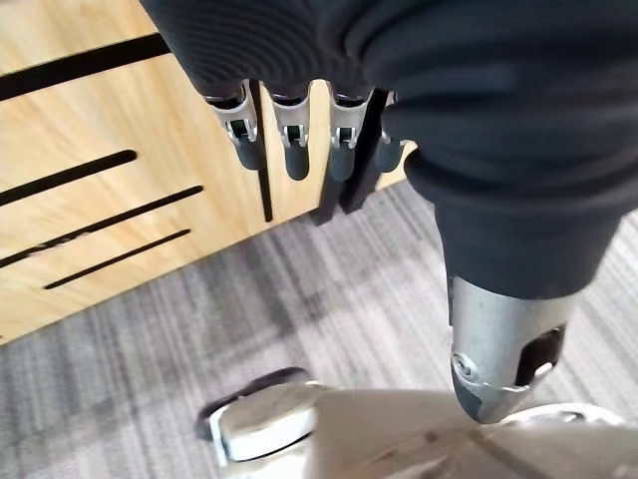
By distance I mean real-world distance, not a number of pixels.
Query: Between the point at (439, 19) and the point at (277, 284), how far is it?
Result: Roughly 22.7 inches.
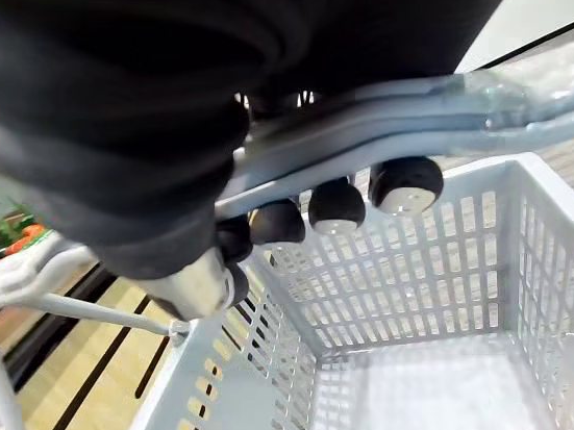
Query: Between the point at (331, 120) and the point at (191, 219), how far is it?
Result: Roughly 1.5 inches.
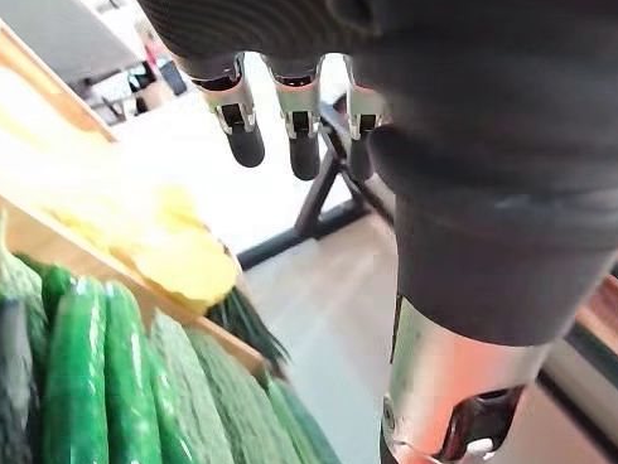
Query: Between the point at (532, 338) and the point at (569, 126), how far is it?
Result: Roughly 1.6 inches.
